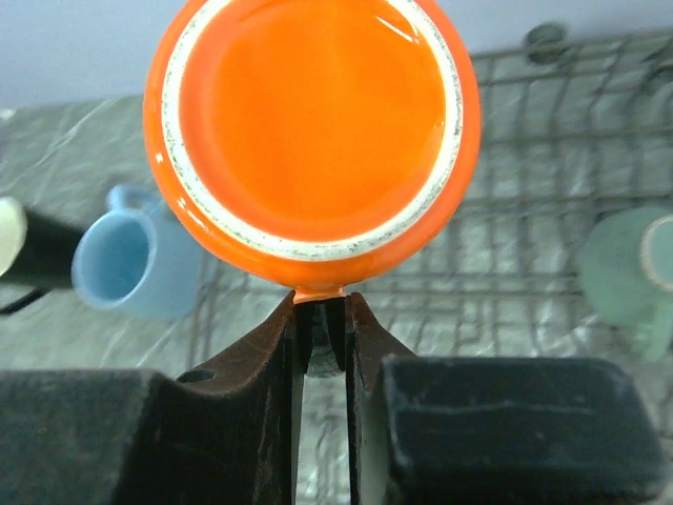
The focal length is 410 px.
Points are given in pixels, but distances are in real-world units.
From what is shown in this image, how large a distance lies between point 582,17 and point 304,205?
0.362 m

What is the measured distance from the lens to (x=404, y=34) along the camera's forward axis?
0.381 feet

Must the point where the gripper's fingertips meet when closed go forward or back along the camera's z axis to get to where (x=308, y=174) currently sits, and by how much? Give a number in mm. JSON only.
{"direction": "back", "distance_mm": 32}

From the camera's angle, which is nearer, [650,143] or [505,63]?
[650,143]

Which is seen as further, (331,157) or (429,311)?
(429,311)

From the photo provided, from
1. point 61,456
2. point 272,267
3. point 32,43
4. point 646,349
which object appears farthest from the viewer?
point 32,43

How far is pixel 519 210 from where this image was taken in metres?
0.361

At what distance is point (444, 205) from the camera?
0.114 metres

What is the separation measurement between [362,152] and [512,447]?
0.098 metres

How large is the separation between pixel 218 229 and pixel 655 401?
34.7 cm

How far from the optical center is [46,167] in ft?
1.815

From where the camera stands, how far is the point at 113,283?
40.5 cm

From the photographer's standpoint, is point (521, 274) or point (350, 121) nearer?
point (350, 121)

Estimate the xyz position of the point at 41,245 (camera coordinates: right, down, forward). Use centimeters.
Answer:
(-29.2, -0.4, 39.4)

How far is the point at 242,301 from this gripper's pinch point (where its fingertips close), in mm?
291

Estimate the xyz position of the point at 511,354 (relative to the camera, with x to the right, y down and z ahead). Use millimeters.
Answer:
(137, 86, 337)

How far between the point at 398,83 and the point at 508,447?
10.8 centimetres

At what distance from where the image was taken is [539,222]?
0.353m

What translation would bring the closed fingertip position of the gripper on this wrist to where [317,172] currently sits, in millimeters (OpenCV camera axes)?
(-5, -39, -32)

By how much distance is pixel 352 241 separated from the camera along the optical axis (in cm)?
11.1

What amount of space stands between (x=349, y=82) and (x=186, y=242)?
32.8 centimetres

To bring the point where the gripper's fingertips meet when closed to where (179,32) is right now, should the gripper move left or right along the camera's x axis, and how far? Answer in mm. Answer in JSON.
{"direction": "left", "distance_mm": 42}

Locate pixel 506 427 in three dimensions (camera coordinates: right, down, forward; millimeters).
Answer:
(13, 14, 32)

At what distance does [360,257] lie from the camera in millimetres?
111

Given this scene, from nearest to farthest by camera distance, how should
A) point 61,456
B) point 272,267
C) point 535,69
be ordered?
point 61,456, point 272,267, point 535,69

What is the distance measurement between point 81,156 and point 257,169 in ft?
1.768

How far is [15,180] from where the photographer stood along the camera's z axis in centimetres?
56.6
